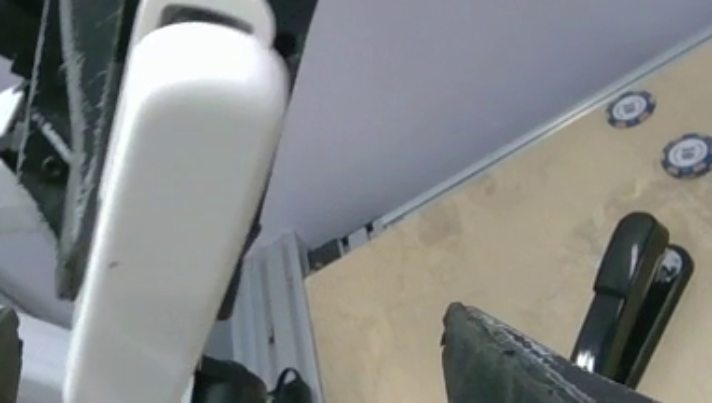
Q1. Estimate the distance between the camera and the spot at (418, 86). Give it in cm. Round it. Number only.
A1. 79

Q2. So how far away from us is the spot at (459, 267) in this picture? Give it in cm. Round it. Number only.
A2. 72

Q3. what is distance of the spot at (371, 338) to the camera
Give it in cm. Round it. Number only.
A3. 73

Q4. What is the depth value of the spot at (694, 77)? Give it in cm. Round it. Number only.
A4. 72

